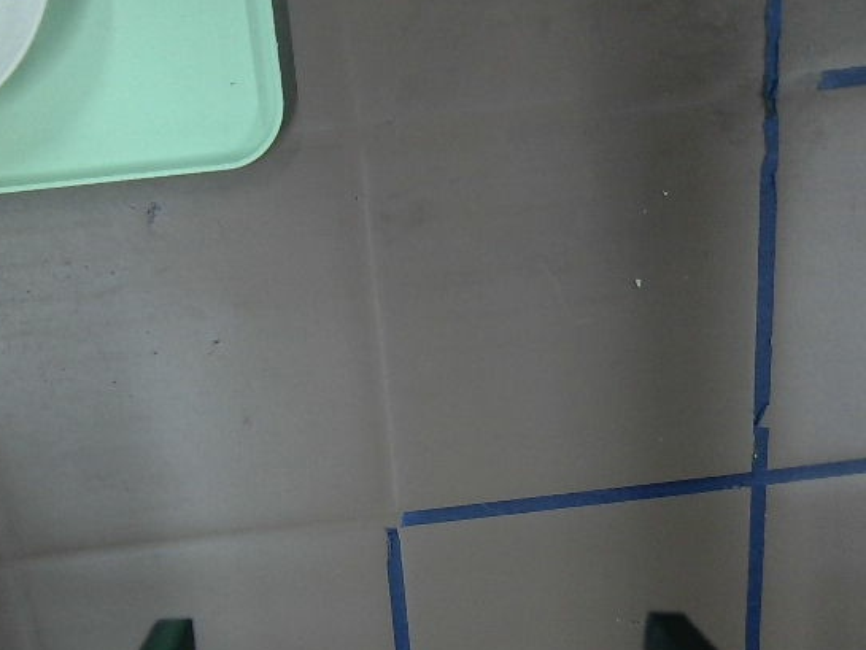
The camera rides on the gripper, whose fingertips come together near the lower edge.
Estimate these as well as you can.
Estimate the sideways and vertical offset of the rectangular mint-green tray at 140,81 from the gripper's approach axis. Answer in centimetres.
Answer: Go 13.3 cm left and 18.7 cm up.
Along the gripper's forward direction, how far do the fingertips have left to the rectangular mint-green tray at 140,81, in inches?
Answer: About 10.0 in.
